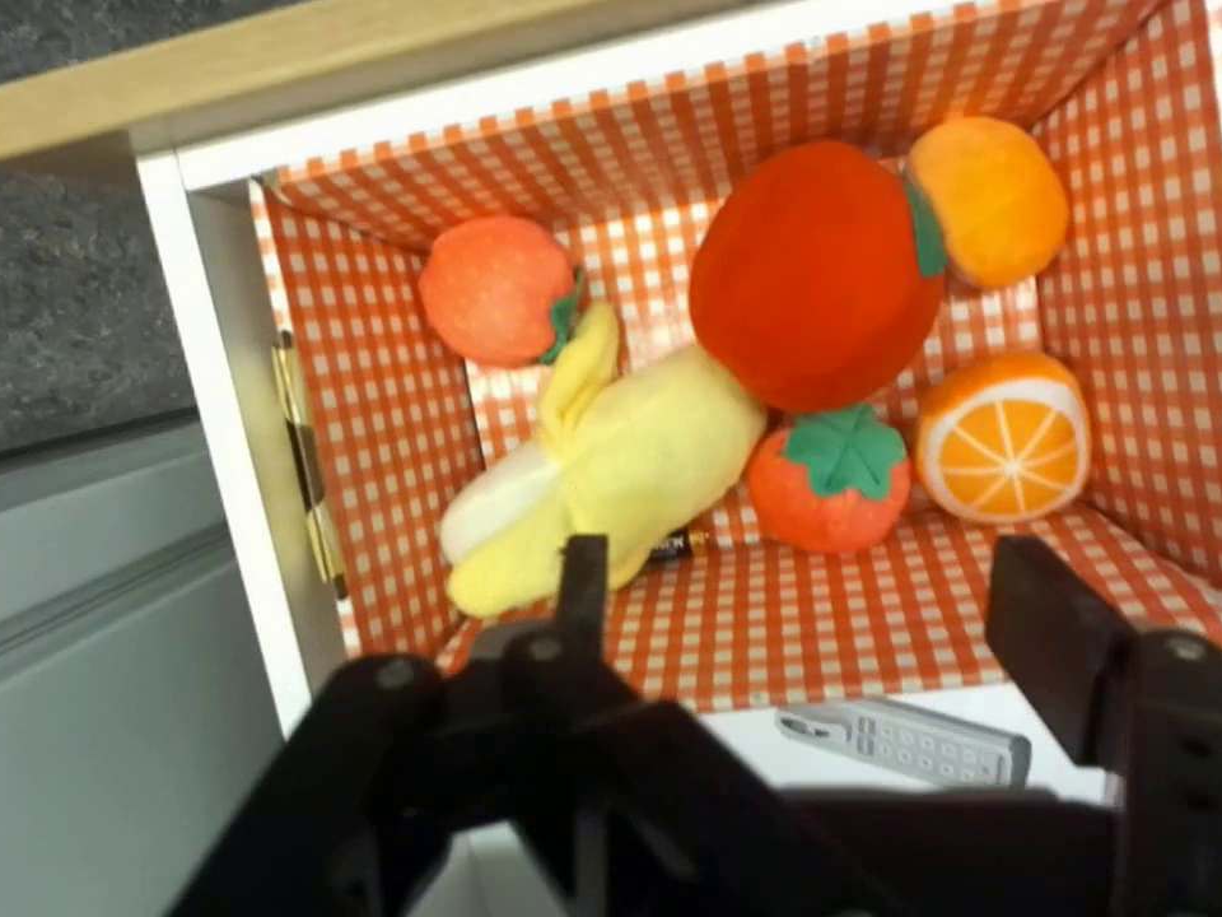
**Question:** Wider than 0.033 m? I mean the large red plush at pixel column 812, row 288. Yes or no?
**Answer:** yes

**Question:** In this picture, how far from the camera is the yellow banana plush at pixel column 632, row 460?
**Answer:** Looks like 0.307 m.

